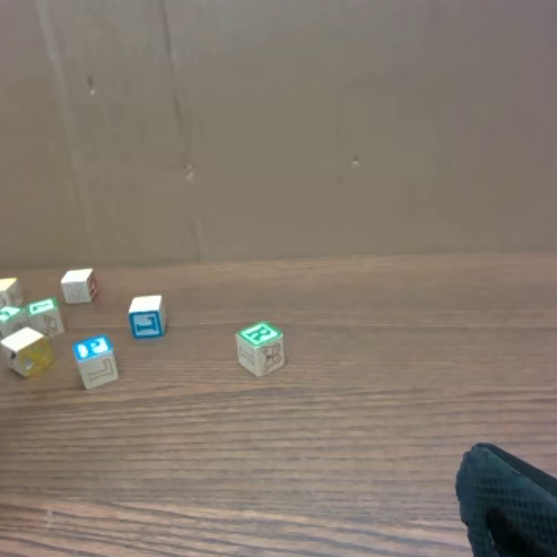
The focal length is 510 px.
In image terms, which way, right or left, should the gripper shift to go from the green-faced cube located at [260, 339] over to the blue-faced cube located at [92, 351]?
Left
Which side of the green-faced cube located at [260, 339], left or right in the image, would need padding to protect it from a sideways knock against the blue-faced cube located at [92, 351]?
Left
